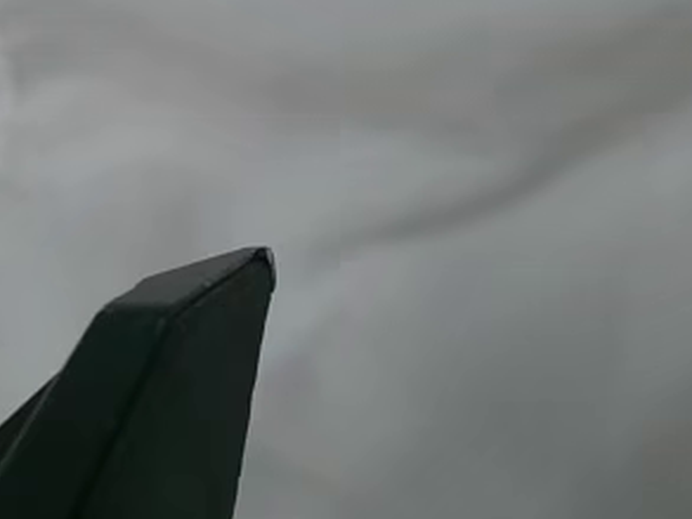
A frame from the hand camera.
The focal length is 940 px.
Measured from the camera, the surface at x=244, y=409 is 10 cm away.
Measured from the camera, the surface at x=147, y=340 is 8 cm away.
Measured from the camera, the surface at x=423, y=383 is 12 cm away.
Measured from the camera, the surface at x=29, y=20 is 16 cm away.
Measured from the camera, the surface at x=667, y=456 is 10 cm away.
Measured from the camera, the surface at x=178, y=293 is 8 cm away.
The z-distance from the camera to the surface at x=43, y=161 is 15 cm.
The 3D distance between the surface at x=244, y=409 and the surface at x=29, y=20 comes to 9 cm.
